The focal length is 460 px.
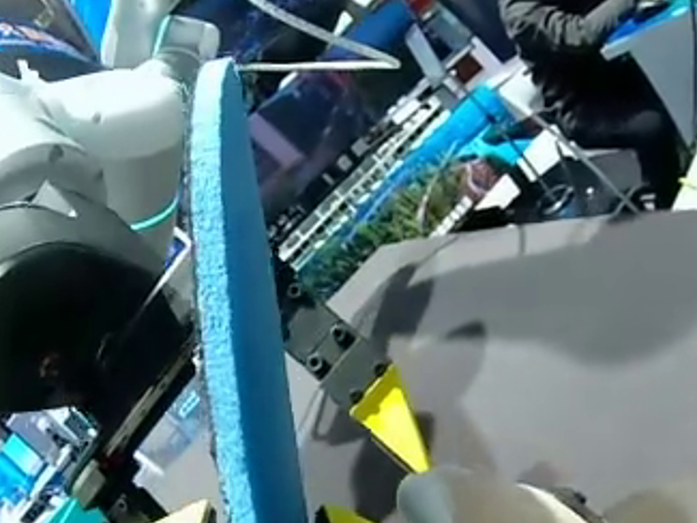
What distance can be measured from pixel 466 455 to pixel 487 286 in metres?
0.209

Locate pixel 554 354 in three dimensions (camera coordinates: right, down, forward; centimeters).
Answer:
(14.1, 5.7, 28.1)

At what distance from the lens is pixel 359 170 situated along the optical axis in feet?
7.967

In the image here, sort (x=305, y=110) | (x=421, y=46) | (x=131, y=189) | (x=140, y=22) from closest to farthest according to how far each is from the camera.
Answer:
1. (x=131, y=189)
2. (x=140, y=22)
3. (x=421, y=46)
4. (x=305, y=110)

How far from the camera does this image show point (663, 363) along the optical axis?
0.652 ft

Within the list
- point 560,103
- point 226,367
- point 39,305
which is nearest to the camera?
point 226,367

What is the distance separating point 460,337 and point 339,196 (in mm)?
2038

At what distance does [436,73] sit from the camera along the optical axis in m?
2.142

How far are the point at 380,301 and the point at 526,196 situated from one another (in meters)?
2.227

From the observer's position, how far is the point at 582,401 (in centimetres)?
22.9

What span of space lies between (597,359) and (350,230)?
2.108 meters

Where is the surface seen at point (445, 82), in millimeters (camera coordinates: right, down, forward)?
(530, -968, 2272)

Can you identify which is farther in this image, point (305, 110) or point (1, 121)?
point (305, 110)

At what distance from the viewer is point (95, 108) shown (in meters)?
0.250

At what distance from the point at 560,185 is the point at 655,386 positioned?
7.813 feet

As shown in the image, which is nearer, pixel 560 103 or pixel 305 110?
pixel 560 103

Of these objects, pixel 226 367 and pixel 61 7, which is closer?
pixel 226 367

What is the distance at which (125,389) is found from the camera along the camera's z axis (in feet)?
0.505

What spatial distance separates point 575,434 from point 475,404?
10.0 cm

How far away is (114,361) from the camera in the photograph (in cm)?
14.9

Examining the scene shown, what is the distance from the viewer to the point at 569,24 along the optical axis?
0.960m

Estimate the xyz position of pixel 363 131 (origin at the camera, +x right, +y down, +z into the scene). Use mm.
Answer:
(96, -732, 2489)

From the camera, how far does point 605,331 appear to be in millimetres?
257
